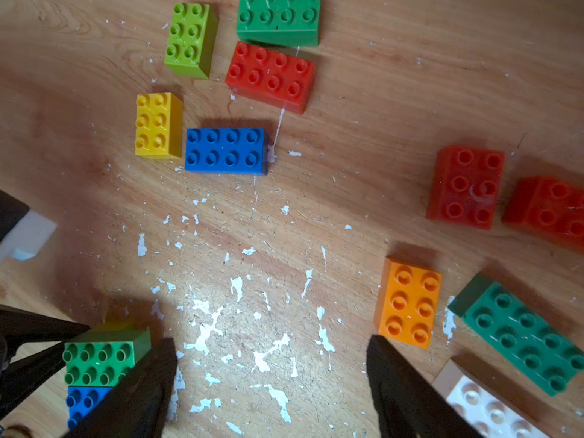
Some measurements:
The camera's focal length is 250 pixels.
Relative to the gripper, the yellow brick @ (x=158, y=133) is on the left.
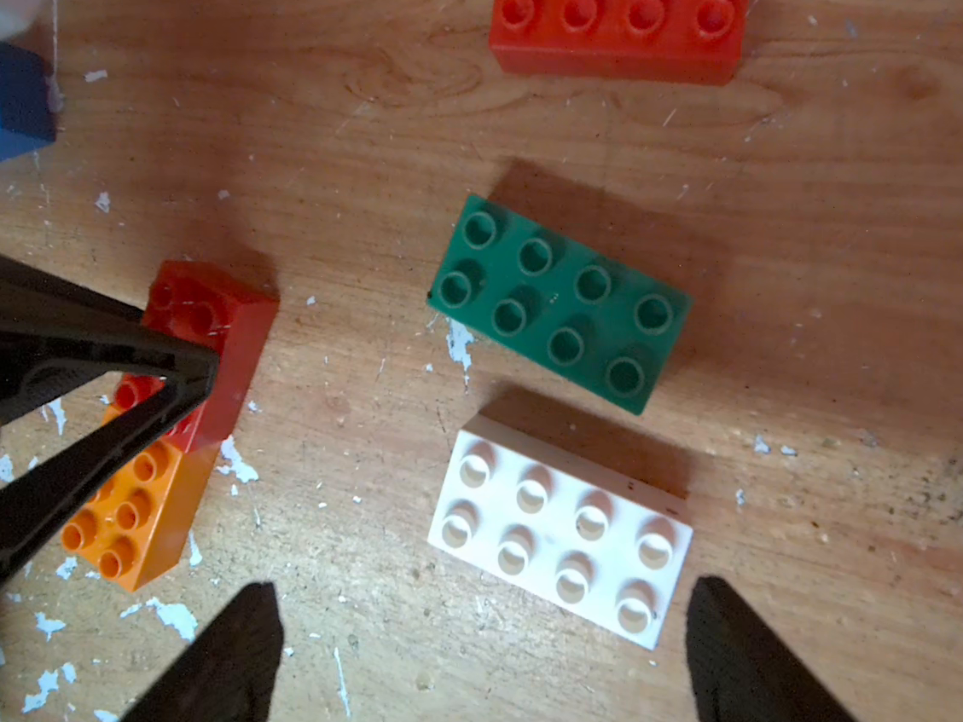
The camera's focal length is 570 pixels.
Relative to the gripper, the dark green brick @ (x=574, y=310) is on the right.
